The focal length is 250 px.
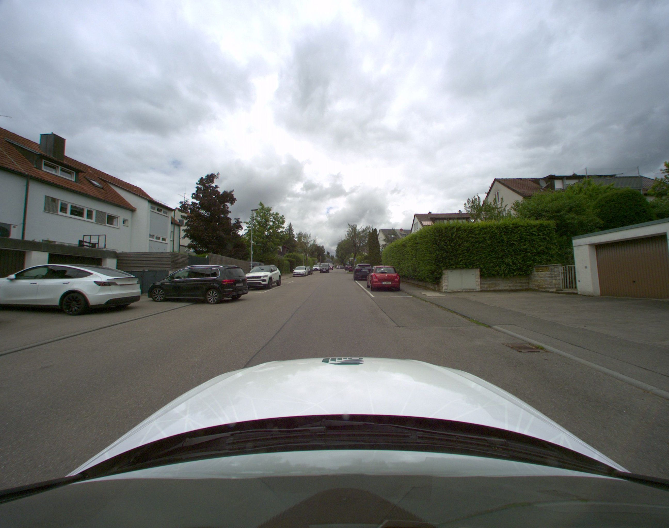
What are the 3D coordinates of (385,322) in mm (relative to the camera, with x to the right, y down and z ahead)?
(1221, 1575, 6628)

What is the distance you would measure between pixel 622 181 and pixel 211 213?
140ft

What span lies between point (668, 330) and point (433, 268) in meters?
8.56

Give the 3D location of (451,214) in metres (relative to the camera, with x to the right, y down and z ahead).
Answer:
(23.67, -10.08, 52.68)

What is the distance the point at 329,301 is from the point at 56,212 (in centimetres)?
1938

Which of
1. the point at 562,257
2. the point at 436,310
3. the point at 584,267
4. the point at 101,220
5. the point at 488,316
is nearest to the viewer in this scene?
the point at 488,316

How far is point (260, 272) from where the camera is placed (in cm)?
1686

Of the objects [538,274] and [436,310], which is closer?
[436,310]

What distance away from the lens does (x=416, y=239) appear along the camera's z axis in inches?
608

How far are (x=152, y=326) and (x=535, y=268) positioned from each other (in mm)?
16953

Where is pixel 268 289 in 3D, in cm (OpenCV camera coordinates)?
(-471, 176, 1663)

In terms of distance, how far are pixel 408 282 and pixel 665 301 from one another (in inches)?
484

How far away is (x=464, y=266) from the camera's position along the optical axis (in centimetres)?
1328

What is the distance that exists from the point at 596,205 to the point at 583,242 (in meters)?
7.48

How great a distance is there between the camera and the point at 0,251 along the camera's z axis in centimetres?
950

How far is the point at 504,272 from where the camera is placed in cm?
1354

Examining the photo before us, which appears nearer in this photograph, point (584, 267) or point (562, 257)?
point (584, 267)

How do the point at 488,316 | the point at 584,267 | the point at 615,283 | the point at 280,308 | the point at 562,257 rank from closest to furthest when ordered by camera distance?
the point at 488,316 → the point at 280,308 → the point at 615,283 → the point at 584,267 → the point at 562,257

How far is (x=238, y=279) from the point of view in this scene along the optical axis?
35.9ft

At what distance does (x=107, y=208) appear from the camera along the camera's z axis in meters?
19.5

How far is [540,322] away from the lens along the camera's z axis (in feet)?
20.6

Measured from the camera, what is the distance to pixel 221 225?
30.4 metres

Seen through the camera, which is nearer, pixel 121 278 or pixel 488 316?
pixel 488 316
